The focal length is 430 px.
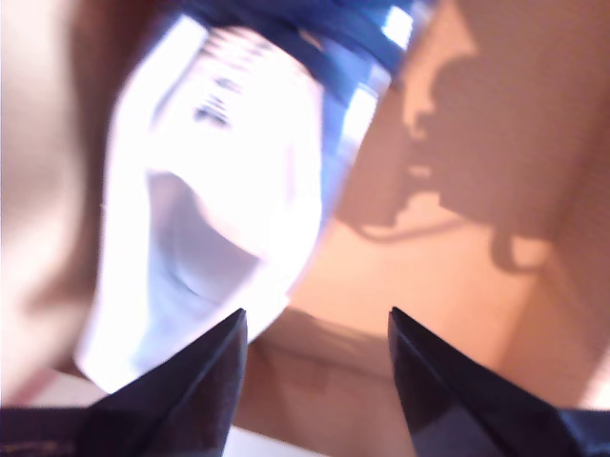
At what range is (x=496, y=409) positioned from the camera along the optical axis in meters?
0.077

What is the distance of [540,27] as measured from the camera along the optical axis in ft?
0.592

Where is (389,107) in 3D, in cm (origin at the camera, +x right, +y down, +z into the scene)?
(3.6, -5.6, 19.9)

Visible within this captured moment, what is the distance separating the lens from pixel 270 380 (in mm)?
228

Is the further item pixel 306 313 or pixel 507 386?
pixel 306 313

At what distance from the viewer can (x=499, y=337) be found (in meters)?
0.230

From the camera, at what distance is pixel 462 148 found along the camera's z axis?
0.657 ft

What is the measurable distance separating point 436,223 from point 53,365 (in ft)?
0.628

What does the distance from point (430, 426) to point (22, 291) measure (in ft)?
0.524

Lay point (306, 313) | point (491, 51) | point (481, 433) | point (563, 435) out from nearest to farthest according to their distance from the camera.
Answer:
point (563, 435) → point (481, 433) → point (491, 51) → point (306, 313)

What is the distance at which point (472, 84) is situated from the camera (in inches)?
7.53

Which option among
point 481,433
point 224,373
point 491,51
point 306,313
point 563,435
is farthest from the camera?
point 306,313

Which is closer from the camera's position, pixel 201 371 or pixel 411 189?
pixel 201 371

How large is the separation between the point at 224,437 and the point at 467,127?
0.161 meters

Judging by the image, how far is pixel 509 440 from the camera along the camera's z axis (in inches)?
2.65

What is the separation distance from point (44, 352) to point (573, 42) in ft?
0.862

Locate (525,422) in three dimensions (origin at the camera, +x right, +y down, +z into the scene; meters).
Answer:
(0.031, 0.028, 0.064)

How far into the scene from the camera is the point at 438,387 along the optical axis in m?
0.093

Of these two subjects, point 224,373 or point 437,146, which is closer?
point 224,373

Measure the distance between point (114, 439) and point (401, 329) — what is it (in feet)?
0.244

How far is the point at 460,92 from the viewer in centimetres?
19.3

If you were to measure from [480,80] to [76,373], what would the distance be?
0.223 m

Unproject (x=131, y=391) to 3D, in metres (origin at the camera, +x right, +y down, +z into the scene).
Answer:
(-0.034, 0.031, 0.084)
